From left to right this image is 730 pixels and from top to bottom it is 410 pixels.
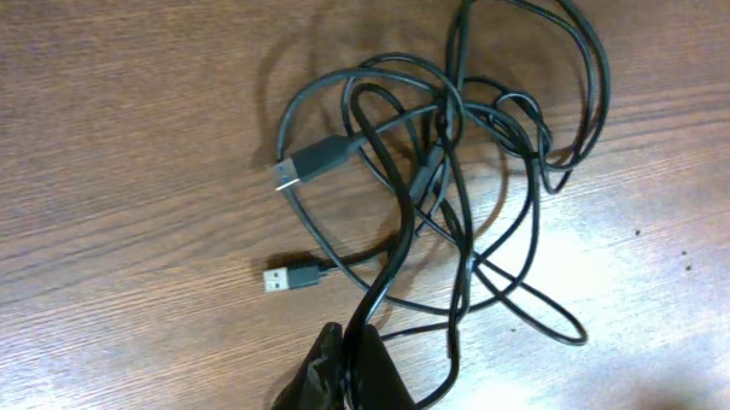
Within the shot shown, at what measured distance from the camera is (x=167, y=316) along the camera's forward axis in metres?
0.202

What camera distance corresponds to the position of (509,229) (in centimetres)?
25.5

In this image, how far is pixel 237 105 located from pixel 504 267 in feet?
0.634

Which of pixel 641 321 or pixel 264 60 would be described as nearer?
pixel 264 60

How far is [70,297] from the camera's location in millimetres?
186

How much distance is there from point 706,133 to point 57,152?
407mm

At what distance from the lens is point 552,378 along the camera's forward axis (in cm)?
30.1

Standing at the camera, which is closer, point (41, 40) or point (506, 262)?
point (41, 40)

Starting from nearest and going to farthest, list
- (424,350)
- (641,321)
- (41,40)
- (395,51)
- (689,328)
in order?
(41,40) < (395,51) < (424,350) < (641,321) < (689,328)

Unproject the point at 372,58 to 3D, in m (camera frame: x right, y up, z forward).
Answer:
(0.004, 0.076, 0.202)

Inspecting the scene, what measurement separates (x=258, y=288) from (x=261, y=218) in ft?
0.131

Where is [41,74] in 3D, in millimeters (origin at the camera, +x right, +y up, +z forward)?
(-138, 56, 163)

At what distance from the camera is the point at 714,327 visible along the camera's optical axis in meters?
0.348

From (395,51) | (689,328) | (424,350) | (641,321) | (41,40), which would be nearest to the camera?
(41,40)

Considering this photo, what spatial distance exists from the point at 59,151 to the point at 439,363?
0.808ft

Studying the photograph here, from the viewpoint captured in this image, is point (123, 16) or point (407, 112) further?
point (407, 112)

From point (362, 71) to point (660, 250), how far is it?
27.3 cm

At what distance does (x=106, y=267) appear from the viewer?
0.188 m

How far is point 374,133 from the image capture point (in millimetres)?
205

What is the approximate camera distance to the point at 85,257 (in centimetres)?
18.4

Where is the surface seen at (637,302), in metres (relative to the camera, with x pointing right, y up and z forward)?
(0.215, -0.077, 0.310)

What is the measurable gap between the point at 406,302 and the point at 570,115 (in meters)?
0.157

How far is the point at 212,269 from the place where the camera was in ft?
0.668
